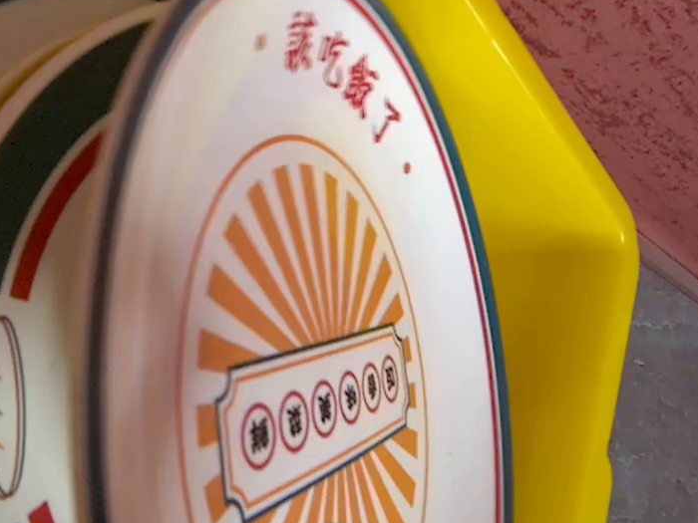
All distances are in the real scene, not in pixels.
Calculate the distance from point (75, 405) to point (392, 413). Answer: 118 mm
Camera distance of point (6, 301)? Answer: 116 mm
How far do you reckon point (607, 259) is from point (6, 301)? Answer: 201 mm
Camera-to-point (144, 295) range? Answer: 85 mm
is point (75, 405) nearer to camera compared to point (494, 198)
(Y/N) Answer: Y
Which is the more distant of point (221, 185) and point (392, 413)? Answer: point (392, 413)
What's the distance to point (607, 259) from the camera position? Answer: 253 mm
